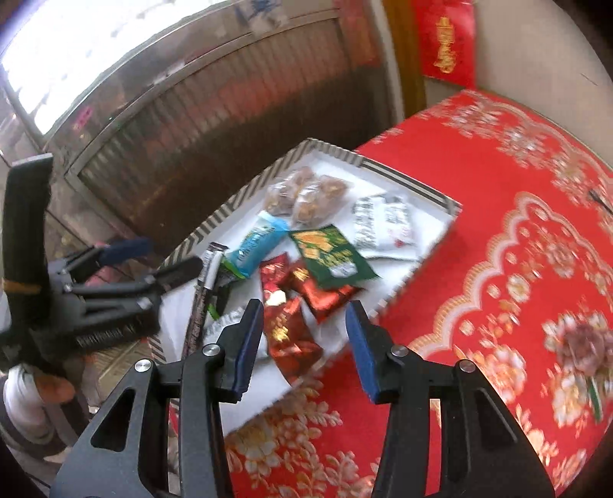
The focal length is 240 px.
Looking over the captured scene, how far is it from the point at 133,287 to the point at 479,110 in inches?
21.39

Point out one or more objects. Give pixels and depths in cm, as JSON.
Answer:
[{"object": "green packet", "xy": [331, 257], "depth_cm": 19.8}, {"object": "tablecloth", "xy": [498, 230], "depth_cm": 18.4}]

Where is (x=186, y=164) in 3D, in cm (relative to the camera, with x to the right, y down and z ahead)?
(-21.7, -15.9, 37.7)

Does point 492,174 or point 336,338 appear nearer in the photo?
point 336,338

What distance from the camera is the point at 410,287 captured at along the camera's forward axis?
19.2 cm

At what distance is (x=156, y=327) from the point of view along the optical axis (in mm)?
95

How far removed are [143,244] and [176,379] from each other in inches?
6.81

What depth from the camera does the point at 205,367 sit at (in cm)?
6.8

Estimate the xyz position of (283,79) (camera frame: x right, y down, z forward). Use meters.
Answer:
(-0.039, -0.335, 0.372)

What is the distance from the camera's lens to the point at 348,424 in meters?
0.147

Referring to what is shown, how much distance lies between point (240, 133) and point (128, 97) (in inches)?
9.01

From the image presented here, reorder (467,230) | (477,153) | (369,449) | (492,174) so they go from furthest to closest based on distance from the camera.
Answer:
(477,153), (492,174), (467,230), (369,449)

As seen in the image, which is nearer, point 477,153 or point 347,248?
point 347,248

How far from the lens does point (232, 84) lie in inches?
13.01

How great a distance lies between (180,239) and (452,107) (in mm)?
612

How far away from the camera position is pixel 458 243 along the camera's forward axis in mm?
196

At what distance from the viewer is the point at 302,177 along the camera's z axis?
25.9 cm

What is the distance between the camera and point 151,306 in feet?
0.306
